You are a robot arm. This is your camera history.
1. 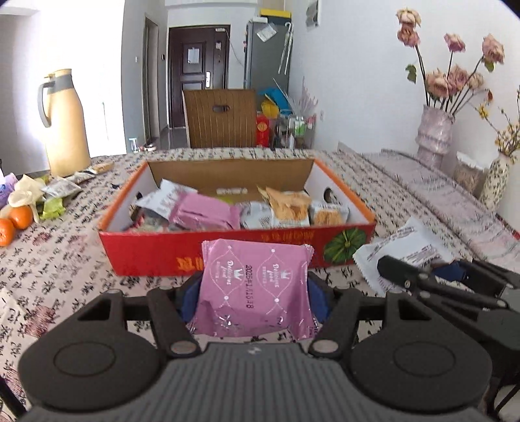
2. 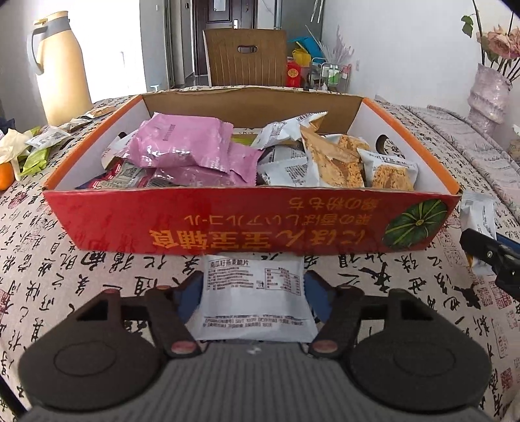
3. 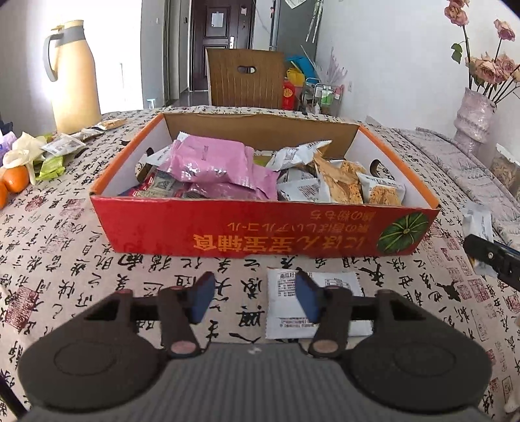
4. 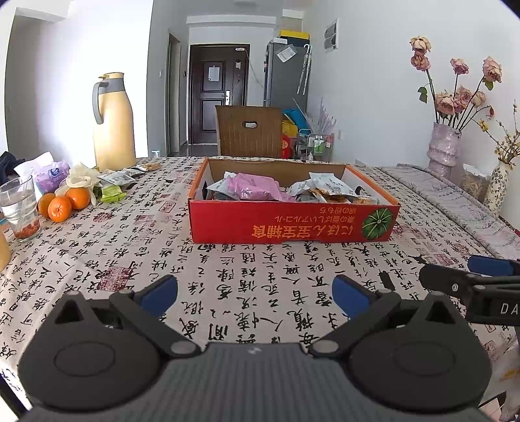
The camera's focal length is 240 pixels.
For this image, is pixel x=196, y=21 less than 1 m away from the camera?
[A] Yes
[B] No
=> [B]
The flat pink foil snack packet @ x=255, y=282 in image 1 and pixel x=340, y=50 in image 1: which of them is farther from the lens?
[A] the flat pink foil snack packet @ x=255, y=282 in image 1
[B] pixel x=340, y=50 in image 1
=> [B]
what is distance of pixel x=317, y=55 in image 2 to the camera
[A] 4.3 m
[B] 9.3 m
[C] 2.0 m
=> [C]
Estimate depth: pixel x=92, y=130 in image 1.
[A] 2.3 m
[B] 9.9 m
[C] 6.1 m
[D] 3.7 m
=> [A]
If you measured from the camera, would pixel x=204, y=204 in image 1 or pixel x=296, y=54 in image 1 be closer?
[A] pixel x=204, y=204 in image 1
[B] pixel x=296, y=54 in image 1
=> [A]
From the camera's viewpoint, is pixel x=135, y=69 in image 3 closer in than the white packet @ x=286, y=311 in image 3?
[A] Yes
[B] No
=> [B]
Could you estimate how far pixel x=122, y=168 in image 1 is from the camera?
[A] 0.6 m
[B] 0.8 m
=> [A]
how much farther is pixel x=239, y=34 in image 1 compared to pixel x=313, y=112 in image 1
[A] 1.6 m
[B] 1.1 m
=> [A]
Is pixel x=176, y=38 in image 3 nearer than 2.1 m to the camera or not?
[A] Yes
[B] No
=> [B]
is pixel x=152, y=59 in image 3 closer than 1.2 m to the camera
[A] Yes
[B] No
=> [B]
